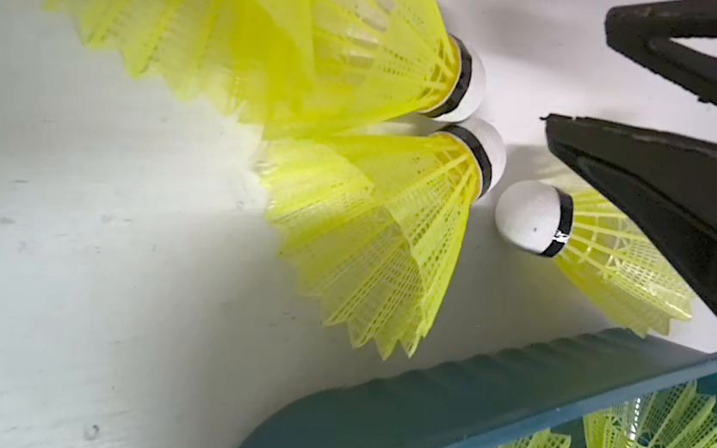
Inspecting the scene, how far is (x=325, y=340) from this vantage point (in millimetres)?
201

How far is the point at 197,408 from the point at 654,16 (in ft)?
0.572

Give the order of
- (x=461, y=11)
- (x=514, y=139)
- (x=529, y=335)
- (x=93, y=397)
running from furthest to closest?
(x=529, y=335)
(x=514, y=139)
(x=461, y=11)
(x=93, y=397)

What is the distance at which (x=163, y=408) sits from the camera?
0.591 feet

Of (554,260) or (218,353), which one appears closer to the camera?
(218,353)

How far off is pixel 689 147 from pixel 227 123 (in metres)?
0.125

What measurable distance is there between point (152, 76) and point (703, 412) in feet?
0.805

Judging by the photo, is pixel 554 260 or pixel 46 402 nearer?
pixel 46 402

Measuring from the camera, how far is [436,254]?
0.506 ft

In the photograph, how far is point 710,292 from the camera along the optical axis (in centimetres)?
13.7

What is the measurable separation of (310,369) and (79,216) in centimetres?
8.3

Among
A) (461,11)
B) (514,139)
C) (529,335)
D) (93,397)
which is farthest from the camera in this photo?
(529,335)

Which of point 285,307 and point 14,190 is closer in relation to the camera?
point 14,190

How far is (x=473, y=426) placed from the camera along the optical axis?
15.6cm

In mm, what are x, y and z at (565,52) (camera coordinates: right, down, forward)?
(85, -65, 223)

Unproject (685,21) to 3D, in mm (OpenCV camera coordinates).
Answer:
(94, -54, 152)

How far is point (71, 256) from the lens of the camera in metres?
0.160

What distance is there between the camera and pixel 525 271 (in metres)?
0.238

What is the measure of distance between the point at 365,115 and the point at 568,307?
0.154 meters

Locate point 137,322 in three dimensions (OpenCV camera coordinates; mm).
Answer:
(-59, 25, 171)

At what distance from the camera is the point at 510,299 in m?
0.238

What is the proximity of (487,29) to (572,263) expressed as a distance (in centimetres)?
9.0

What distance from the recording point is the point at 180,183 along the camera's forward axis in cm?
16.8
